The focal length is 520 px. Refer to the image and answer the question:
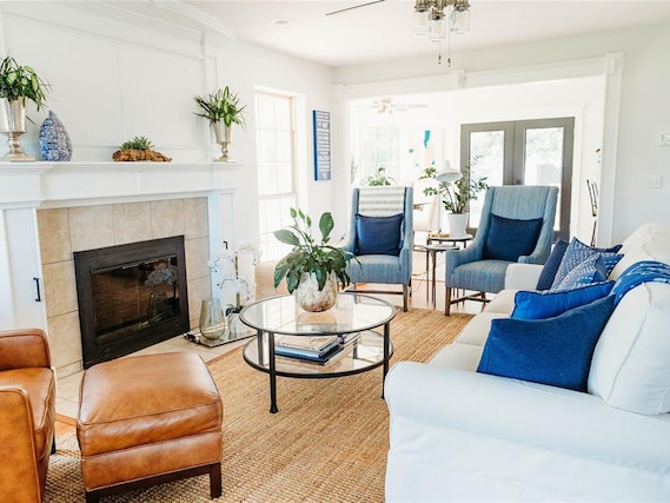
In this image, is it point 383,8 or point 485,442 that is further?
point 383,8

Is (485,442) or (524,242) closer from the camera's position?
(485,442)

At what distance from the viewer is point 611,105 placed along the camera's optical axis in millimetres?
4959

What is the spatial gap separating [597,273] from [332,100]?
4.70m

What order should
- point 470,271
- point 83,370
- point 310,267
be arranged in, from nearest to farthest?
point 310,267
point 83,370
point 470,271

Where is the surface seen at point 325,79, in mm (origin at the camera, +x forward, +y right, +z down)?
(6120, -111, -2011)

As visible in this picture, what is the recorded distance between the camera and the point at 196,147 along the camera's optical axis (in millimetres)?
4221

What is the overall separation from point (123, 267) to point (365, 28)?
9.26ft

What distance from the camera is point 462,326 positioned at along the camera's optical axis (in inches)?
164

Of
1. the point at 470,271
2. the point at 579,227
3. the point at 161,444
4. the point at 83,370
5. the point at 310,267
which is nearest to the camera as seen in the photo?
the point at 161,444

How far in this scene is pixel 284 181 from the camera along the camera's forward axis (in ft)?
18.8

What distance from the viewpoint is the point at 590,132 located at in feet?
25.1

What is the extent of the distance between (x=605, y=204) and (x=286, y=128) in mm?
3349

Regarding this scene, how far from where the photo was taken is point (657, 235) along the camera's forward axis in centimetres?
254

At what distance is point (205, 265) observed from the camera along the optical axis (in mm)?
4381

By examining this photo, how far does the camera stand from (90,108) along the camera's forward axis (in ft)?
11.1

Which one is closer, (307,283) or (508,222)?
(307,283)

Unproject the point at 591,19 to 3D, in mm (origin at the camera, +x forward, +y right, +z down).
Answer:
(4465, 2176, -1967)

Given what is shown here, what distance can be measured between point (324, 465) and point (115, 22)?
3.10 meters

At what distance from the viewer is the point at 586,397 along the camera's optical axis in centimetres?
149

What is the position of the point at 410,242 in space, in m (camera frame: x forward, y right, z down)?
(4.74, 0.68, -0.09)

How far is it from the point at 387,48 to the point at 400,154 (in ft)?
13.1

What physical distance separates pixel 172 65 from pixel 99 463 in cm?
304
